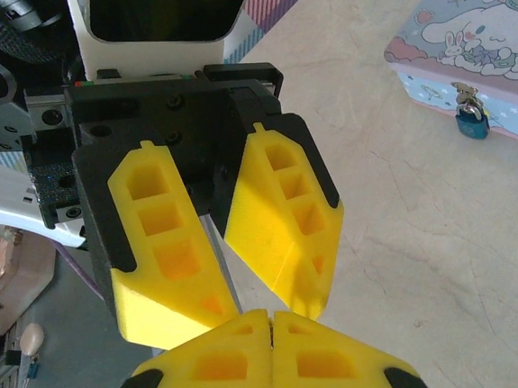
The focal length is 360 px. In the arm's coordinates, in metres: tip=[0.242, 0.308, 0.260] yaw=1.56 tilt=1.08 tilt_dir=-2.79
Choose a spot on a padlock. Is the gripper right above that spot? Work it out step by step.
Padlock: at (473, 125)
Where the gripper would land: (451, 371)
Error right in the image ≈ 0.070 m
Error up in the image ≈ 0.192 m
Image right, in the arm's axes = (cos(yaw), sin(yaw)) = (cos(1.56), sin(1.56)) = (0.011, 1.000)
Image up, in the arm's axes = (-sin(yaw), cos(yaw)) = (-1.000, 0.011)
Move = error right * image right + error up * image up = 0.070 * (0.011, 1.000) + 0.192 * (-1.000, 0.011) = (-0.191, 0.072) m
Target = tip + move = (0.242, 0.308) + (-0.191, 0.072) = (0.051, 0.380) m
Length of the move = sqrt((-0.191)^2 + 0.072^2) = 0.204 m
Lined up (within 0.02 m)? 0.204 >= 0.02, so no
